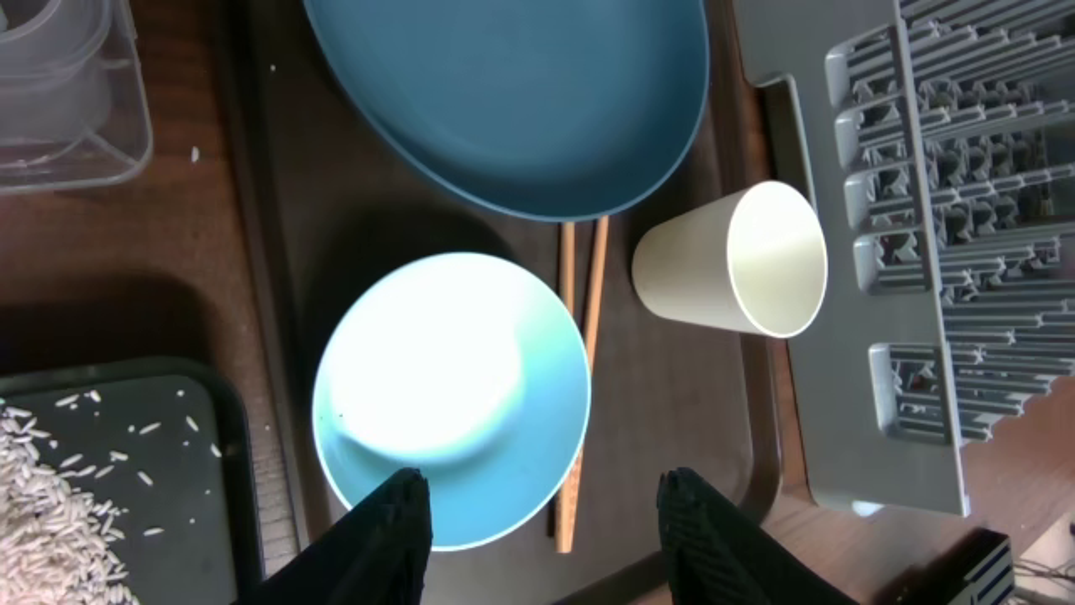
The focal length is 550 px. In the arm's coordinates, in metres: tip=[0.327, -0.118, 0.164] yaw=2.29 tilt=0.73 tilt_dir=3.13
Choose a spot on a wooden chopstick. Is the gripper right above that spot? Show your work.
Wooden chopstick: at (595, 279)
Spot straight below the gripper: (345, 402)
Error right in the picture ≈ 0.132 m
Error up in the picture ≈ 0.061 m
Picture right, in the arm's axes = (cos(yaw), sin(yaw)) = (cos(2.29), sin(2.29)) = (-0.659, 0.752)
Picture up, in the arm's axes = (-sin(yaw), cos(yaw)) = (-0.752, -0.659)
Move = error right × picture right + error up × picture up = 0.132 × (-0.659, 0.752) + 0.061 × (-0.752, -0.659) = (-0.133, 0.059) m
Goal = tip + move = (0.327, -0.118) + (-0.133, 0.059) = (0.194, -0.059) m
Length of the move = √((-0.133)² + 0.059²) = 0.145 m
Lined up (within 0.02 m)? 0.145 ≥ 0.02, so no
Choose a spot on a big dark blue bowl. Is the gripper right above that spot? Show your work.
Big dark blue bowl: at (531, 94)
Spot straight below the gripper: (345, 402)
Error right in the picture ≈ 0.090 m
Error up in the picture ≈ 0.157 m
Picture right, in the arm's axes = (cos(yaw), sin(yaw)) = (cos(2.29), sin(2.29)) = (-0.659, 0.752)
Picture up, in the arm's axes = (-sin(yaw), cos(yaw)) = (-0.752, -0.659)
Move = error right × picture right + error up × picture up = 0.090 × (-0.659, 0.752) + 0.157 × (-0.752, -0.659) = (-0.177, -0.036) m
Goal = tip + move = (0.327, -0.118) + (-0.177, -0.036) = (0.150, -0.154) m
Length of the move = √((-0.177)² + (-0.036)²) = 0.181 m
Lined up (within 0.02 m)? 0.181 ≥ 0.02, so no
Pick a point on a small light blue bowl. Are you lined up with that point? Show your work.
Small light blue bowl: at (454, 380)
Spot straight below the gripper: (345, 402)
Error right in the picture ≈ 0.051 m
Error up in the picture ≈ 0.008 m
Picture right, in the arm's axes = (cos(yaw), sin(yaw)) = (cos(2.29), sin(2.29)) = (-0.659, 0.752)
Picture up, in the arm's axes = (-sin(yaw), cos(yaw)) = (-0.752, -0.659)
Move = error right × picture right + error up × picture up = 0.051 × (-0.659, 0.752) + 0.008 × (-0.752, -0.659) = (-0.040, 0.033) m
Goal = tip + move = (0.327, -0.118) + (-0.040, 0.033) = (0.287, -0.085) m
Length of the move = √((-0.040)² + 0.033²) = 0.052 m
Lined up (within 0.02 m)? 0.052 ≥ 0.02, so no
